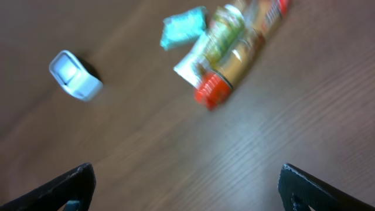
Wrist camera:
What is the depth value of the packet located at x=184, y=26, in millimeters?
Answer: Approx. 479 millimeters.
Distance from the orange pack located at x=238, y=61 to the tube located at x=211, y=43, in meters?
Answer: Approx. 0.061 meters.
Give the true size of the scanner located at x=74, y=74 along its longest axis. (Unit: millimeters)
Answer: Approx. 156 millimeters.
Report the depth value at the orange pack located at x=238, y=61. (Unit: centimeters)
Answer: Approx. 36.5 centimeters.
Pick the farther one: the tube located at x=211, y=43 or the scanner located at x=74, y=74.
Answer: The scanner.
